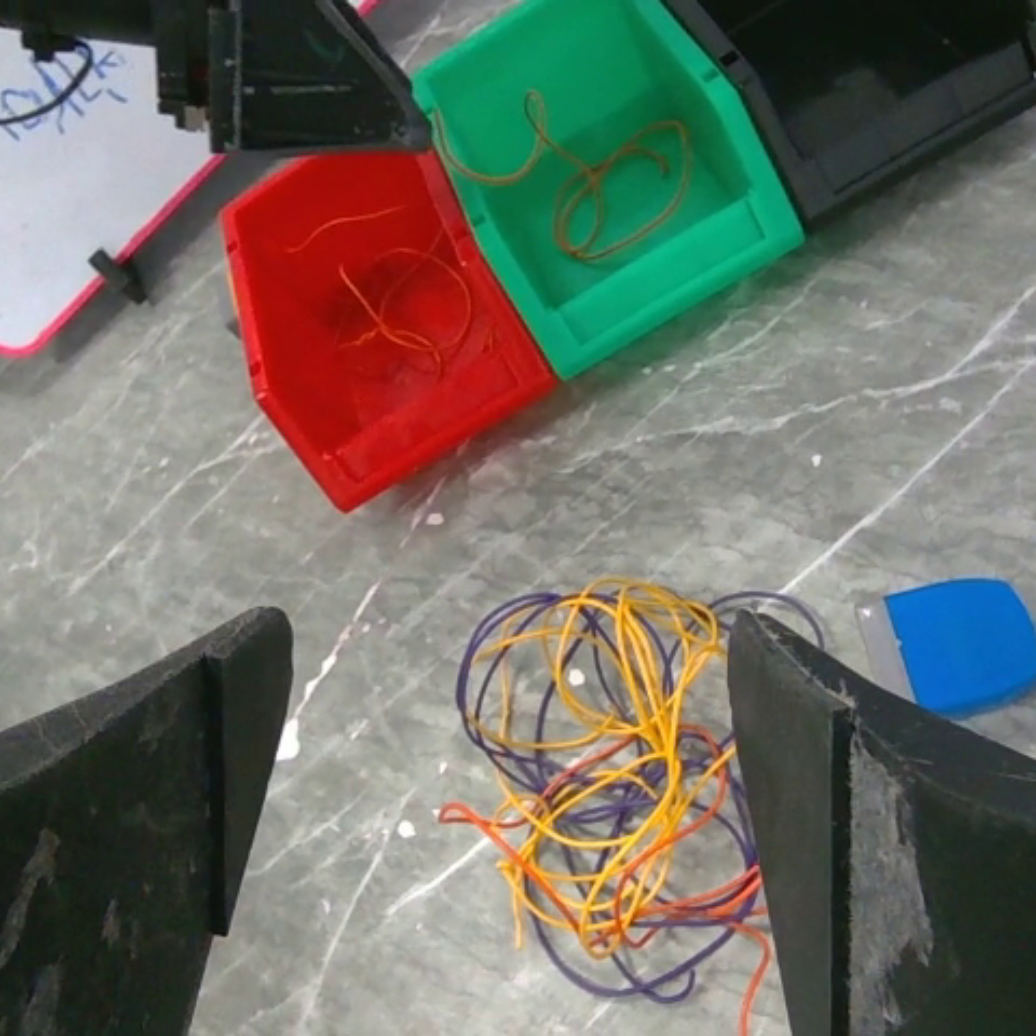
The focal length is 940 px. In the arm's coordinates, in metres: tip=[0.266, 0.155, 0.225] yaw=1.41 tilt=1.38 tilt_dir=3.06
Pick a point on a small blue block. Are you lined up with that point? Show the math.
Small blue block: at (961, 620)
Spot straight below the gripper: (782, 837)
Offset right in the picture ≈ 0.071 m
Offset up in the picture ≈ 0.060 m
Picture right, in the arm's axes = (cos(yaw), sin(yaw)) = (cos(1.41), sin(1.41)) = (0.160, 0.987)
Picture up, in the arm's axes = (-sin(yaw), cos(yaw)) = (-0.987, 0.160)
Move = offset right · picture right + offset up · picture up = 0.071 · (0.160, 0.987) + 0.060 · (-0.987, 0.160) = (-0.048, 0.080) m
Target = tip + move = (0.266, 0.155) + (-0.048, 0.080) = (0.218, 0.235) m
Distance to move = √((-0.048)² + 0.080²) = 0.093 m
Lined up (within 0.02 m)? 0.093 ≥ 0.02, so no
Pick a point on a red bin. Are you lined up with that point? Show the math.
Red bin: at (396, 361)
Spot straight below the gripper: (782, 837)
Offset right in the picture ≈ -0.174 m
Offset up in the picture ≈ 0.254 m
Picture right, in the arm's axes = (cos(yaw), sin(yaw)) = (cos(1.41), sin(1.41)) = (0.160, 0.987)
Picture up, in the arm's axes = (-sin(yaw), cos(yaw)) = (-0.987, 0.160)
Move = offset right · picture right + offset up · picture up = -0.174 · (0.160, 0.987) + 0.254 · (-0.987, 0.160) = (-0.279, -0.131) m
Target = tip + move = (0.266, 0.155) + (-0.279, -0.131) = (-0.013, 0.024) m
Distance to move = √((-0.279)² + (-0.131)²) = 0.308 m
Lined up (within 0.02 m)? 0.308 ≥ 0.02, so no
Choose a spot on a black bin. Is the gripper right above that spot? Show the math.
Black bin: at (879, 80)
Spot straight below the gripper: (782, 837)
Offset right in the picture ≈ 0.089 m
Offset up in the picture ≈ 0.336 m
Picture right, in the arm's axes = (cos(yaw), sin(yaw)) = (cos(1.41), sin(1.41)) = (0.160, 0.987)
Picture up, in the arm's axes = (-sin(yaw), cos(yaw)) = (-0.987, 0.160)
Move = offset right · picture right + offset up · picture up = 0.089 · (0.160, 0.987) + 0.336 · (-0.987, 0.160) = (-0.317, 0.142) m
Target = tip + move = (0.266, 0.155) + (-0.317, 0.142) = (-0.051, 0.297) m
Distance to move = √((-0.317)² + 0.142²) = 0.347 m
Lined up (within 0.02 m)? 0.347 ≥ 0.02, so no
